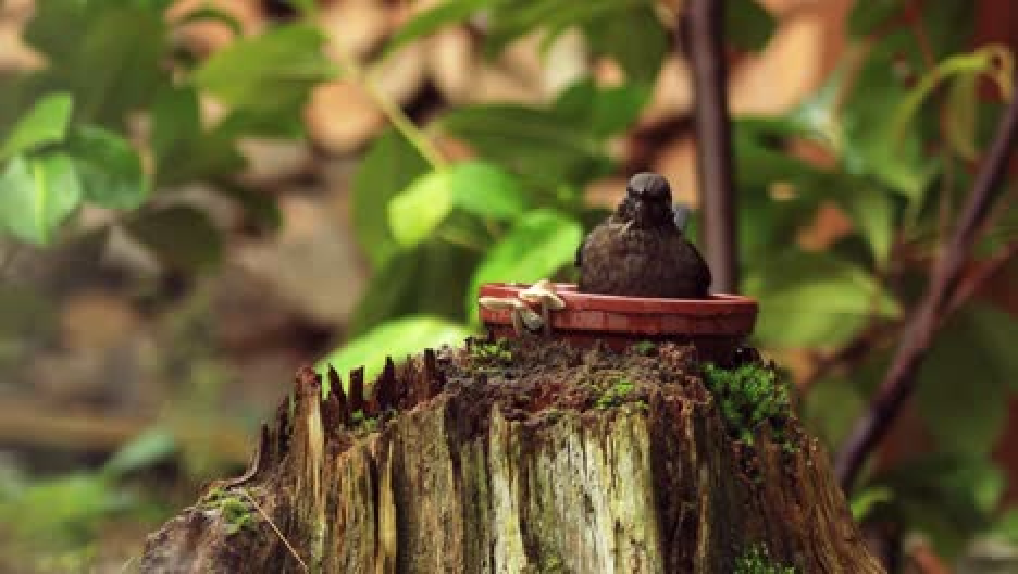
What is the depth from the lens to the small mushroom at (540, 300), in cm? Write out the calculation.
Edge pixels: (522, 319), (559, 293)
True size parallel to the image plane ~ 3.0 cm
Size in the image = sqrt((559 - 522)**2 + (319 - 293)**2) = 45 px
Focal length ~ 6130 px
Distance from the camera = focal length * true size / size in the image = 6130 * 3.0 / 45 = 408.7 cm
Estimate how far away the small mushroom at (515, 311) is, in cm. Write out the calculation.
Edge pixels: (485, 296), (535, 332)
True size parallel to the image plane ~ 4.2 cm
Size in the image = sqrt((535 - 485)**2 + (332 - 296)**2) = 62 px
Distance from the camera = focal length * true size / size in the image = 6130 * 4.2 / 62 = 415.3 cm
